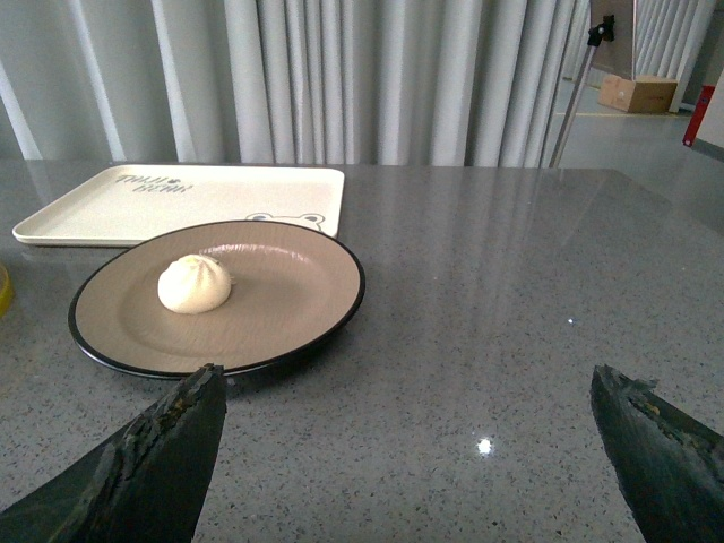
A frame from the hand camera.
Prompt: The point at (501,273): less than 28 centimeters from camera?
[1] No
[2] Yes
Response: 1

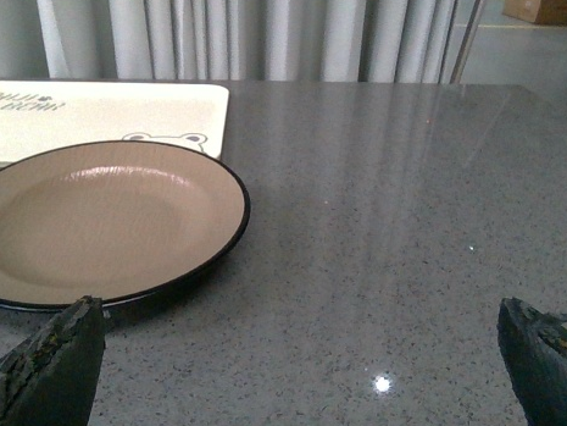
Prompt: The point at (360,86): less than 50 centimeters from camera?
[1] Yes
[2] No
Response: 2

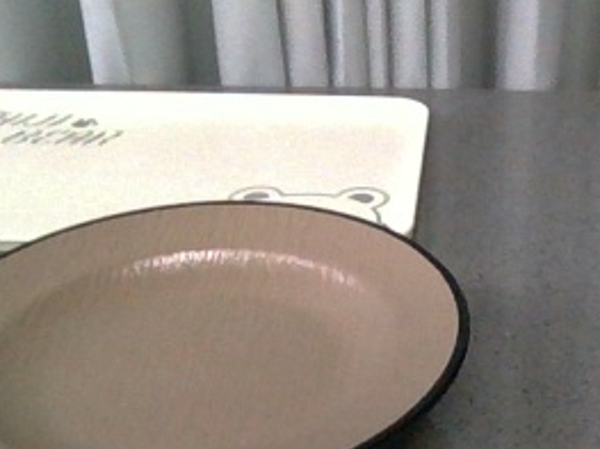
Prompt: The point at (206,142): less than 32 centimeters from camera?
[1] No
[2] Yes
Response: 1

